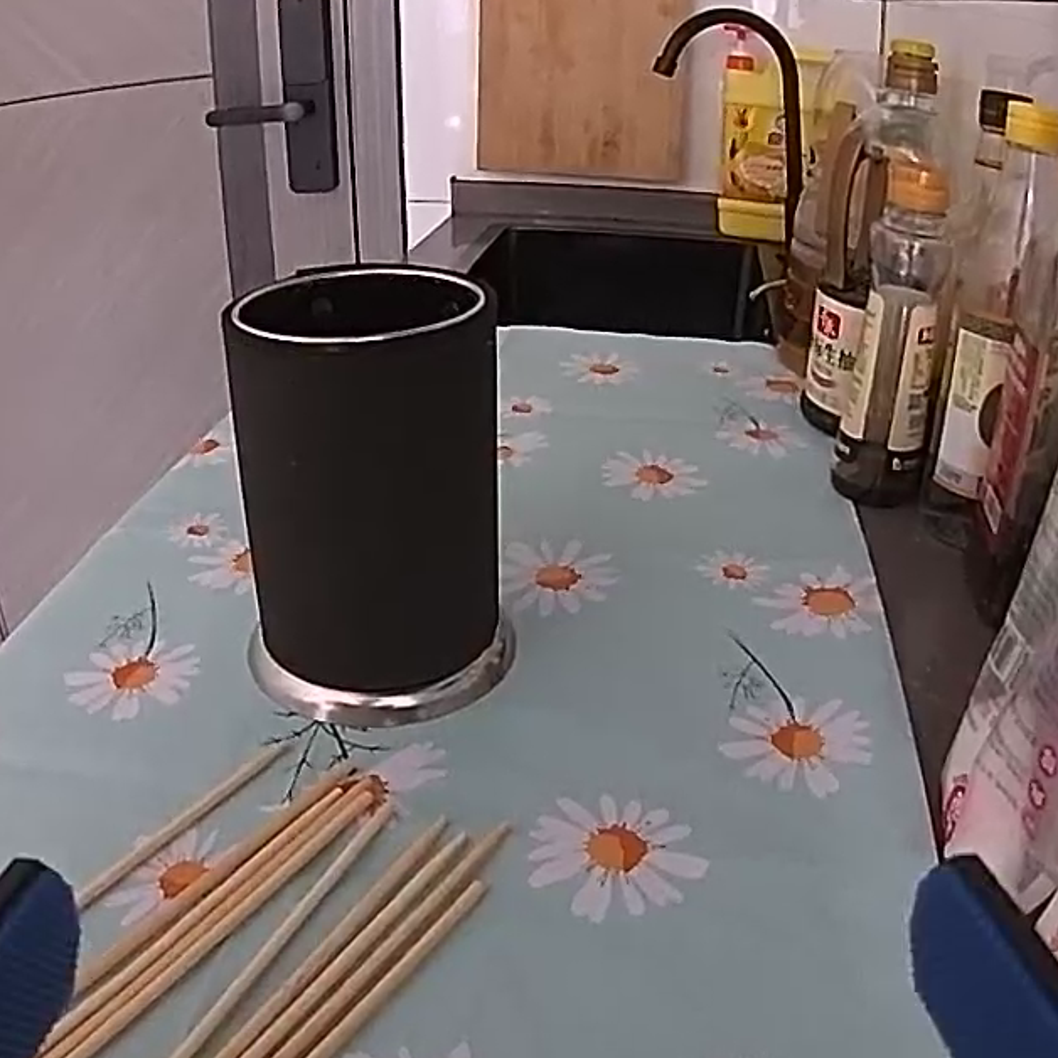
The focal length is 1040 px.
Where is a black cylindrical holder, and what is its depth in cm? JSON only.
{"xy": [361, 378], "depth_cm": 35.5}
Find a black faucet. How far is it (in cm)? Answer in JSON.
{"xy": [792, 88], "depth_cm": 98.3}
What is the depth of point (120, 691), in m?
0.442
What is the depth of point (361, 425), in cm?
36.3
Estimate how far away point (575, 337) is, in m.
0.826
